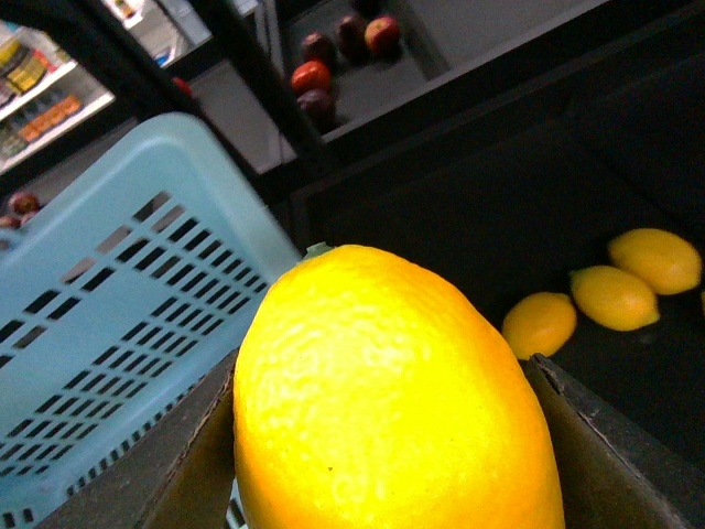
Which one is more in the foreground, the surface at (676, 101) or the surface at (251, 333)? Closer: the surface at (251, 333)
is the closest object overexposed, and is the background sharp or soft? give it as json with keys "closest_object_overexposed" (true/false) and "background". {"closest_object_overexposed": true, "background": "soft"}
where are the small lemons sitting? they're on the black surface to the right of the light blue basket.
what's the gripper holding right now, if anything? it's holding a big, rounded yellow-orange fruit.
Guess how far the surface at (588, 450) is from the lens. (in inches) I'd estimate 2.9 inches.
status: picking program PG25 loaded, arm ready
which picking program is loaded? program PG25
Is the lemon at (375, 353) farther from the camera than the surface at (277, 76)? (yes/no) no
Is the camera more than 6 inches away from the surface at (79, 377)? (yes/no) yes
